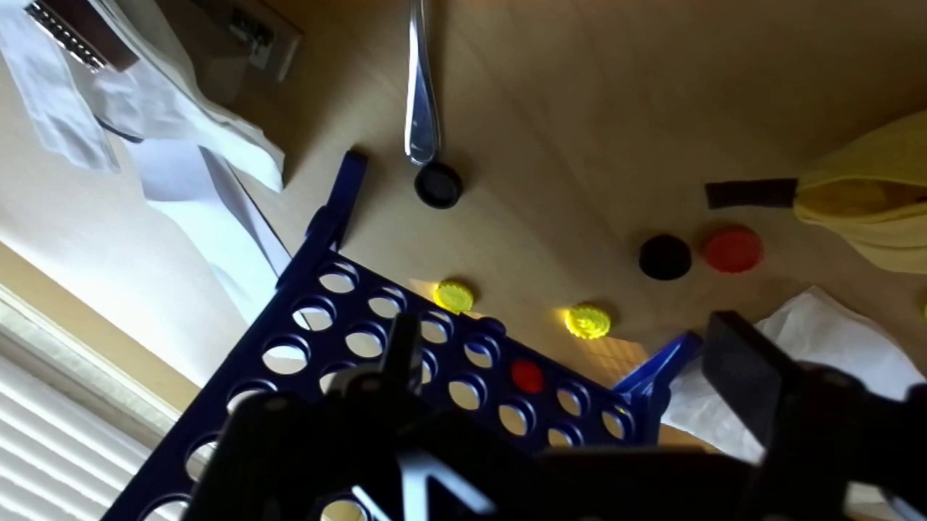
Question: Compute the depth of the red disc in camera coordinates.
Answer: 35.3 cm

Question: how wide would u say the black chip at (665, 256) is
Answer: 3.1 cm

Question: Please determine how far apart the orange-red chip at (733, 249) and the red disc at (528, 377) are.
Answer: 14.9 cm

